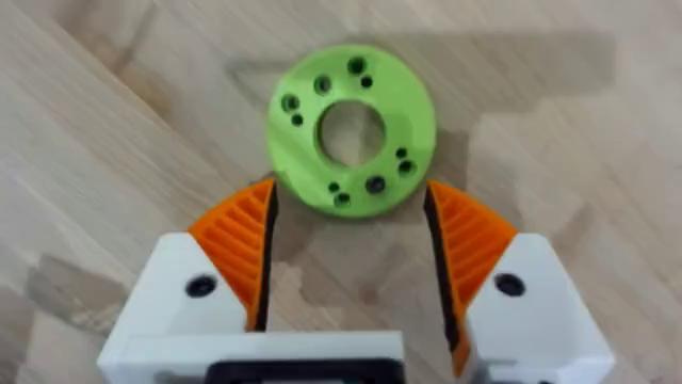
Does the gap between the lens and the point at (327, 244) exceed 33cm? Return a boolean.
false

